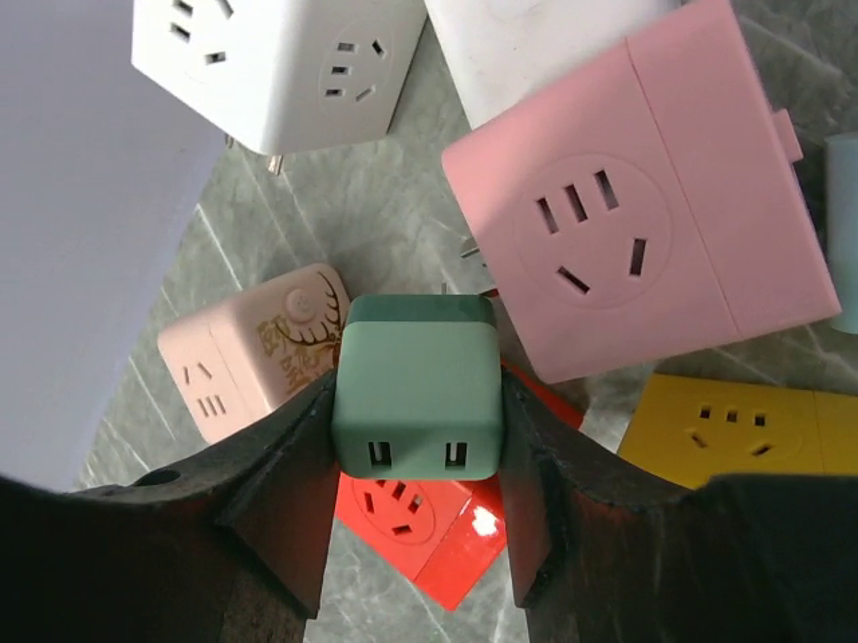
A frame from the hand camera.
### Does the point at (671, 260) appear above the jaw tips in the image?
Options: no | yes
yes

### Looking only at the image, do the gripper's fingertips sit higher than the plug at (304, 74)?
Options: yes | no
no

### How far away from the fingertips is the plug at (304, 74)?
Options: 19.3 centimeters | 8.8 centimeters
8.8 centimeters

